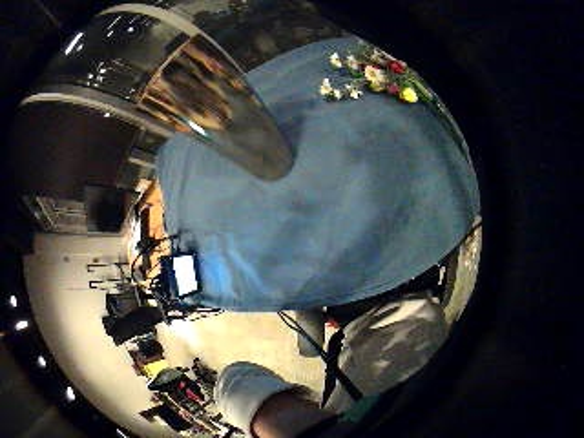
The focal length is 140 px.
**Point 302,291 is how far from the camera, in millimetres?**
about 250 mm

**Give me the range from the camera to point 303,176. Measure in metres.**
about 0.260 m

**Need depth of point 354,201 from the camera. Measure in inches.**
about 8.3 in

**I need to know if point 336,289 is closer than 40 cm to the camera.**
yes

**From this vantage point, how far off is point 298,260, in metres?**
about 0.260 m

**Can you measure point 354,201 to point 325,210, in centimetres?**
about 5.6 cm

